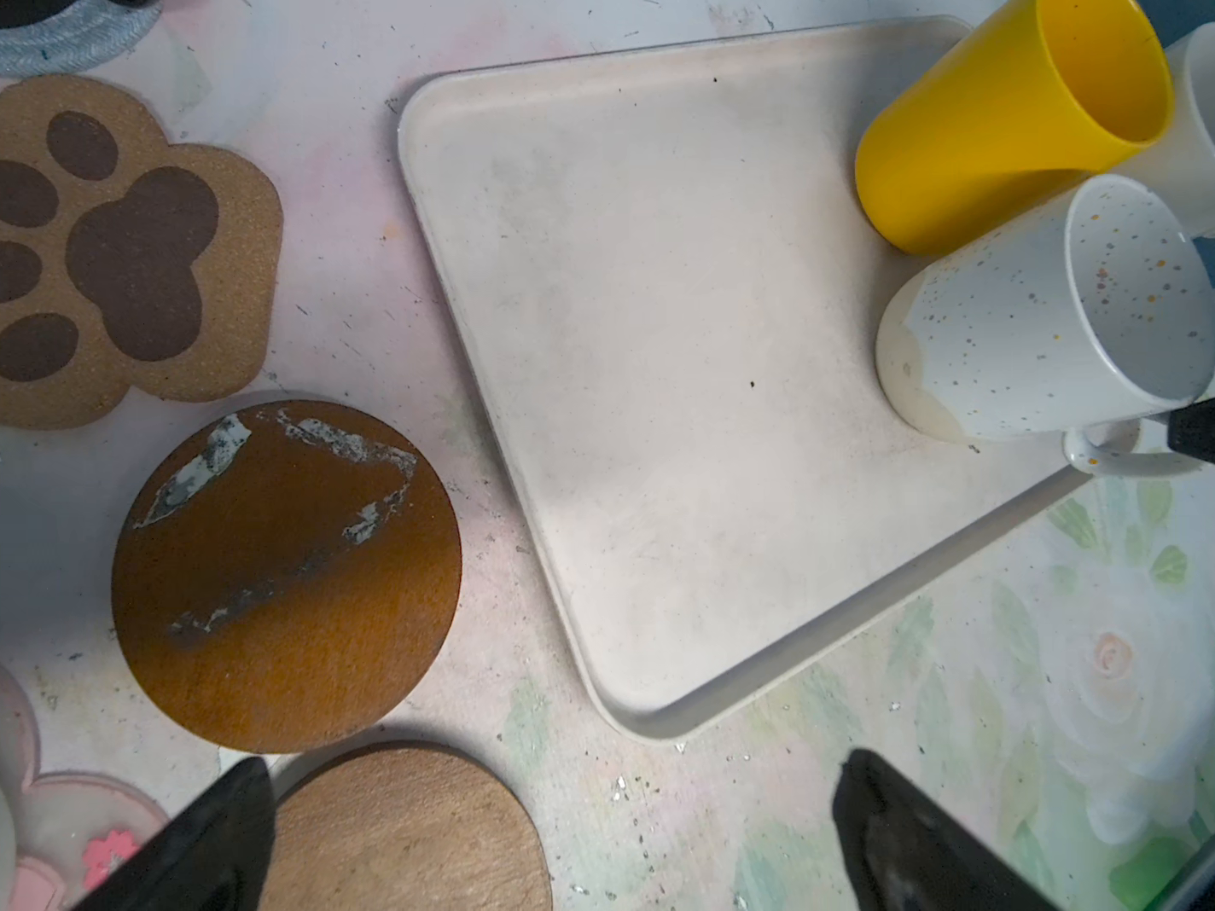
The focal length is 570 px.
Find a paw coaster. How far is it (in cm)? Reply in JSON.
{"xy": [71, 252], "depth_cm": 19.5}
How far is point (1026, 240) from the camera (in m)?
0.23
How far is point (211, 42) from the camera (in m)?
0.23
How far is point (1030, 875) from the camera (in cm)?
28.3
